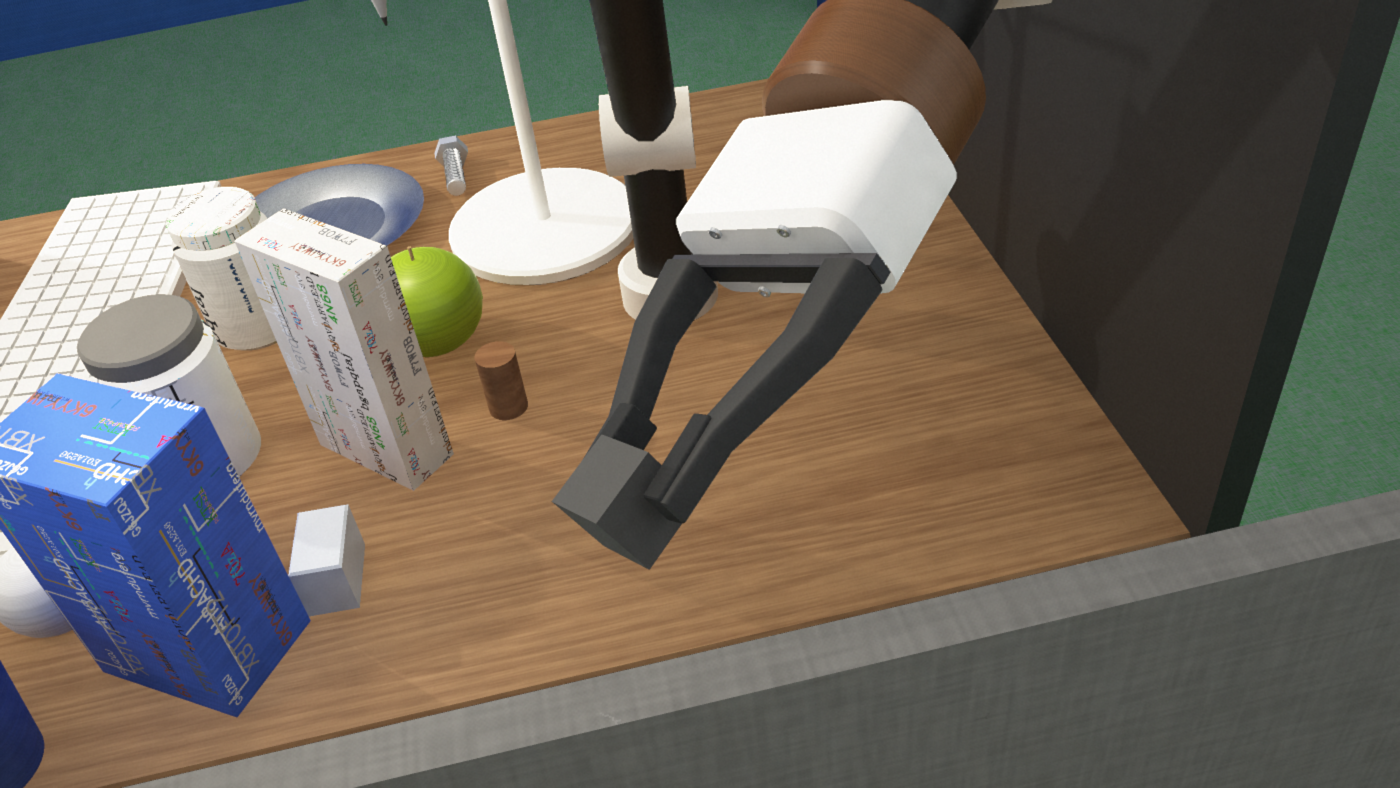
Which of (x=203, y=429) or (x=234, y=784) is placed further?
(x=203, y=429)

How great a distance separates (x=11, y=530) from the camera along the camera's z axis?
0.573 meters

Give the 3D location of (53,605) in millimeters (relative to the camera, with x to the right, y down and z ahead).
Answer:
(-354, 116, 648)

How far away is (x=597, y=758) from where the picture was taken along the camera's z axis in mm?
389

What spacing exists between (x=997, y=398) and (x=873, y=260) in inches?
16.07

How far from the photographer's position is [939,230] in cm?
90.0

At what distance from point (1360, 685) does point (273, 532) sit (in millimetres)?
583

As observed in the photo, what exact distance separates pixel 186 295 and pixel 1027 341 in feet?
2.089

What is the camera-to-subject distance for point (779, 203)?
394 mm

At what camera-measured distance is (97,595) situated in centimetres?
58.6

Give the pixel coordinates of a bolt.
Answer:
(452, 163)

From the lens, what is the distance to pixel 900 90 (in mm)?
401

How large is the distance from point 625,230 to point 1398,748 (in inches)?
23.91

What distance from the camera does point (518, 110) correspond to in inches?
34.29

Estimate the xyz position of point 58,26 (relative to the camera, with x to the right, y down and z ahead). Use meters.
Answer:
(-1.741, -0.998, 3.214)

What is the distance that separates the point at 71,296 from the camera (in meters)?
0.910

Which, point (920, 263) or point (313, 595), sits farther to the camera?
point (920, 263)

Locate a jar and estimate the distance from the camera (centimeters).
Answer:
[220, 264], 80.8 centimeters

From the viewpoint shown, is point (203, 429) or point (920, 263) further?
point (920, 263)
